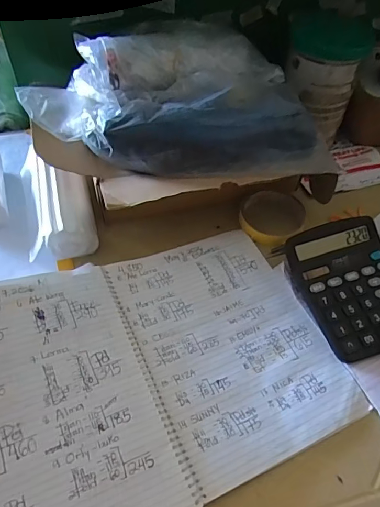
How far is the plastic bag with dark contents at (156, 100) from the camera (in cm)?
47.9
